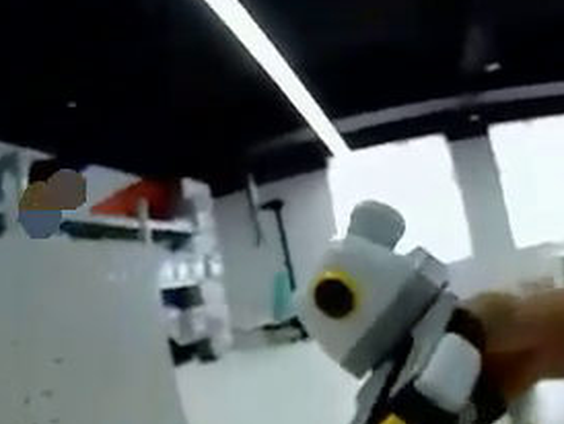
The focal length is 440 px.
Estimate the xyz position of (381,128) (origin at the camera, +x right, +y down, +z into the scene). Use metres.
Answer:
(1.297, -1.135, 5.679)

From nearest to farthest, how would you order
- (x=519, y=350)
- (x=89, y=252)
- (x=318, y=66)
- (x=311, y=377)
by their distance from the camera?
1. (x=519, y=350)
2. (x=89, y=252)
3. (x=311, y=377)
4. (x=318, y=66)

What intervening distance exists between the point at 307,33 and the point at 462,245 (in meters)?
3.33

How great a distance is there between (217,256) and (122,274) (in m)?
4.71

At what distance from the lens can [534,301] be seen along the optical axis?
0.23 m

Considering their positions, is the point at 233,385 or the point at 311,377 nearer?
the point at 311,377

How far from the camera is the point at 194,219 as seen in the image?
5.15 metres

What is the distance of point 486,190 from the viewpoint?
16.577 ft

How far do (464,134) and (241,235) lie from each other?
3.16m

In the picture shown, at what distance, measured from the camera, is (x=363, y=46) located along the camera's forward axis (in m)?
3.62

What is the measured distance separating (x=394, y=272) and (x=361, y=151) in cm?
581.9

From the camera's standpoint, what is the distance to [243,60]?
11.361 feet

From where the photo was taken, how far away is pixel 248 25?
8.376ft

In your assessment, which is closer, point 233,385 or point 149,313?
point 149,313

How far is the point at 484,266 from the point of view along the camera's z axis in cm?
496.0

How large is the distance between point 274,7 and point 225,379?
2520mm

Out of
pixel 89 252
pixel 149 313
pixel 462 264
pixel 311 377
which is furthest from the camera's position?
pixel 462 264

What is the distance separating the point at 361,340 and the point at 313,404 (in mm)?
788

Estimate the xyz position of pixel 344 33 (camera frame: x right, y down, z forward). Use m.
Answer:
(0.469, -1.487, 3.394)

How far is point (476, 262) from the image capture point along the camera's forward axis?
501.4cm

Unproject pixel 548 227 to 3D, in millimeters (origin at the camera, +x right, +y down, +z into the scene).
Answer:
(3153, 92, 4533)

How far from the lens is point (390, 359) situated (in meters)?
0.21

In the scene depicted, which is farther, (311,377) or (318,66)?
(318,66)
